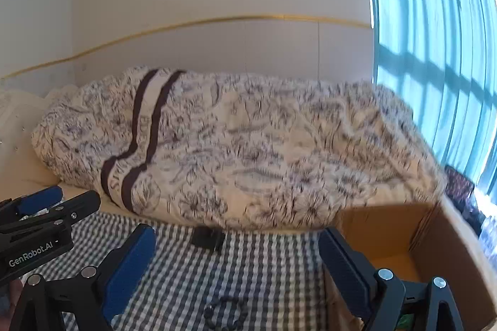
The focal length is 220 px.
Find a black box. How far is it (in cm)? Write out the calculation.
Position in the image: (208, 239)
Edges: (204, 250), (210, 227)
Apparent span = √((210 − 204)² + (250 − 227)²) = 24 px
Actual span ≈ 5.2 cm
Distance from the camera = focal length × actual span ÷ apparent span = 220 × 5.2 ÷ 24 = 47.7 cm
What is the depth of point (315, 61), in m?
1.030
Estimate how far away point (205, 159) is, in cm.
63.7
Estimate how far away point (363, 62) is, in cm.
97.5
